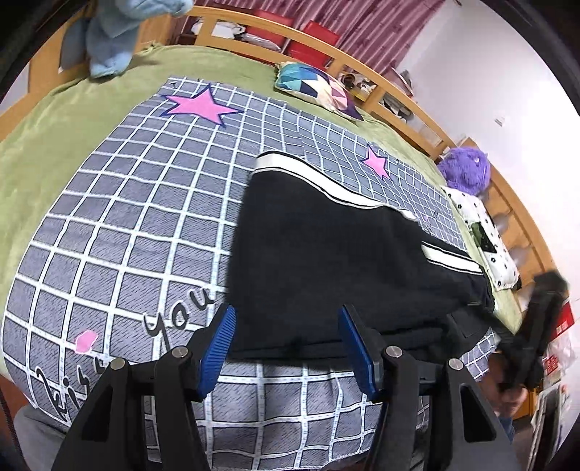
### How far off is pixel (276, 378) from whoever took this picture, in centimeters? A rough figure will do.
17 cm

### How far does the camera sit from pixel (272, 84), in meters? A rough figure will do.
0.63 m

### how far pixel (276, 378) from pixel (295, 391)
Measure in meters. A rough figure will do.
0.02 m

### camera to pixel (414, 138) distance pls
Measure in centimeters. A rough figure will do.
114 cm

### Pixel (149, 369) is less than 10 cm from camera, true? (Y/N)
Y

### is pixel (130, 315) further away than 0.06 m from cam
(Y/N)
Y

